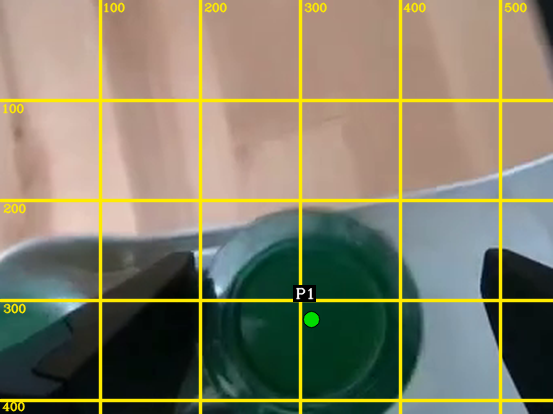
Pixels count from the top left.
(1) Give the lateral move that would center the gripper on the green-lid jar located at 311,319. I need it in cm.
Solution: 0.5 to the left
